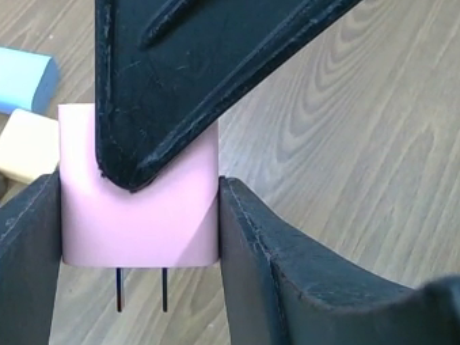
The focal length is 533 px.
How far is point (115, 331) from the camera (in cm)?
30.1
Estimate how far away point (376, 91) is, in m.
0.364
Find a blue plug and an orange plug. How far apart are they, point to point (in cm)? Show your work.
Blue plug: pixel (16, 79), depth ~ 34.7 cm
Orange plug: pixel (26, 147), depth ~ 32.5 cm
Difference in the image plane ~ 4.5 cm
Depth difference = 34.7 - 32.5 = 2.2 cm
Total distance = sqrt(difference in the image plane**2 + depth difference**2) = sqrt(4.5**2 + 2.2**2) = 5.0 cm
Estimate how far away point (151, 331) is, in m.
0.300
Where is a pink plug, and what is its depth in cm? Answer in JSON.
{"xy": [138, 203], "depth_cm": 13.3}
